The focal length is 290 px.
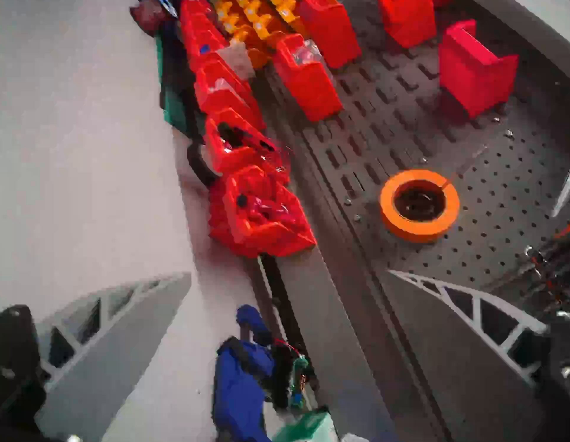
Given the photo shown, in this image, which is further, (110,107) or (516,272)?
(110,107)

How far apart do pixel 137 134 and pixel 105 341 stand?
1.543ft

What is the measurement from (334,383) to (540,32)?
3.000 feet

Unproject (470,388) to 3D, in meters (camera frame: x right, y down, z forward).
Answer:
(0.047, 0.043, 0.066)

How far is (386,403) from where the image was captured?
1.393ft

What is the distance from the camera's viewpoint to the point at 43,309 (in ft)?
0.70

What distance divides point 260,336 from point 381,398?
0.672 ft

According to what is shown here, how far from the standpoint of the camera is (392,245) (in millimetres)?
477

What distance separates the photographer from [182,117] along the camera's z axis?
2.085 feet

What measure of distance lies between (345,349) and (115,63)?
63.9cm

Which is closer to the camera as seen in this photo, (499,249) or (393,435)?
(393,435)

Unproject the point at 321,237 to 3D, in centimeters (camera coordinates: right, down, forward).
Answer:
(6.7, 3.3, 54.3)

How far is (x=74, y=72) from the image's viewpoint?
366mm

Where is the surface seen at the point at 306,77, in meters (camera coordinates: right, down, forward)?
(0.038, -0.253, 0.484)

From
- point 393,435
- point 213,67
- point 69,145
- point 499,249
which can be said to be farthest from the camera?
point 213,67

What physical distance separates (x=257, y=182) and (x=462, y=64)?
14.76 inches

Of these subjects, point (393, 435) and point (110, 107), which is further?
point (110, 107)

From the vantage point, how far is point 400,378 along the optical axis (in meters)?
0.43

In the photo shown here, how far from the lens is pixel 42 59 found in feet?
1.02

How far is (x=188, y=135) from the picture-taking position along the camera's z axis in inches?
24.49

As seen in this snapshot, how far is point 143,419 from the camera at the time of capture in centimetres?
24.6

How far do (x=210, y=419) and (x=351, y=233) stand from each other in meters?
0.35

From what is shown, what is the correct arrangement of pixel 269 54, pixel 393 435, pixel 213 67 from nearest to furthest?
1. pixel 393 435
2. pixel 213 67
3. pixel 269 54
